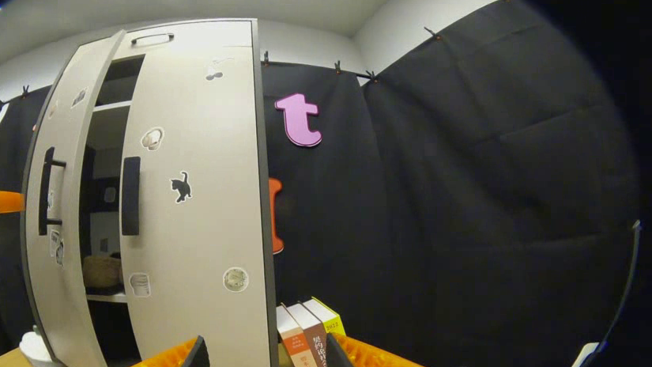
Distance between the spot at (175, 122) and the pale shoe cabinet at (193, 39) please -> Around 31.1 cm.
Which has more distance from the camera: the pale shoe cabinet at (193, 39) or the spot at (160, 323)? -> The pale shoe cabinet at (193, 39).
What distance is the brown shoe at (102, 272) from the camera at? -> Around 31.3 cm.
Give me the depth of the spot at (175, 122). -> Around 40.7 cm.
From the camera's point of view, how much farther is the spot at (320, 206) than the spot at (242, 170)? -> Around 53.9 cm.
